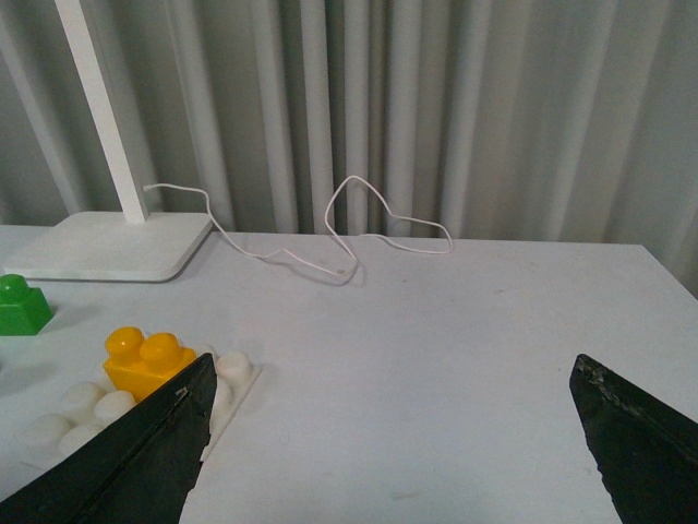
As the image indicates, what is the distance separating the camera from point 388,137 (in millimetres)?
547

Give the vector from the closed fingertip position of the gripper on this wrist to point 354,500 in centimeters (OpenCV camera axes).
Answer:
(-0.4, 12.8, 17.7)

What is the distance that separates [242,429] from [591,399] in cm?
28.4

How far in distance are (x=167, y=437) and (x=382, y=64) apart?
524 millimetres

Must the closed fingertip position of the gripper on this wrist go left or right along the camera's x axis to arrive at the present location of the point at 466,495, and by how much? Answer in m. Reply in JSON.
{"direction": "right", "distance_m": 0.068}

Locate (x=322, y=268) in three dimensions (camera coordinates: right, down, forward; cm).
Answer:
(-3.3, 0.1, 52.1)

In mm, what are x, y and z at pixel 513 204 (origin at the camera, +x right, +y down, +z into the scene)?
(236, -90, 625)

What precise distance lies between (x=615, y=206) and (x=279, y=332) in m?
0.521

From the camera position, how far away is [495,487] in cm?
28.3

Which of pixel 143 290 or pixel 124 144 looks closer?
pixel 143 290

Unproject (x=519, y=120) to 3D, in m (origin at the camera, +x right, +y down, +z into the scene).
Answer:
(0.221, -0.191, 0.562)

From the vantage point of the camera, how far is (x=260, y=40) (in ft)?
1.664

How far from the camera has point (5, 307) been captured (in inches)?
16.01

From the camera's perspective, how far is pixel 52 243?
1.818 ft

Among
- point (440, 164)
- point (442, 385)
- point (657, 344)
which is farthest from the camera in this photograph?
point (440, 164)

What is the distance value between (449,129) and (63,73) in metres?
0.516

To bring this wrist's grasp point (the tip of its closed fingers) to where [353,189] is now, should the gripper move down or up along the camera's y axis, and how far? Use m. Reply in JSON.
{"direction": "up", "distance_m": 0.125}

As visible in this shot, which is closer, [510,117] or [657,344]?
[657,344]

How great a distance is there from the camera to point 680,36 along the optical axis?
0.505 metres

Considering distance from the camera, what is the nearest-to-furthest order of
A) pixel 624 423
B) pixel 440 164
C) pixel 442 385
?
1. pixel 624 423
2. pixel 442 385
3. pixel 440 164

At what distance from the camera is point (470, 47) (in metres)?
0.488

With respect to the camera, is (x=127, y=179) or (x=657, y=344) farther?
(x=127, y=179)

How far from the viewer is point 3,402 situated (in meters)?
0.351

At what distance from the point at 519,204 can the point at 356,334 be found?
1.150 feet

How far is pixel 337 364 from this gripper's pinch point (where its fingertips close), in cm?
29.2

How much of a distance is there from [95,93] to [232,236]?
23.0 centimetres

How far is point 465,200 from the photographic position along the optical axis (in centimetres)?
57.7
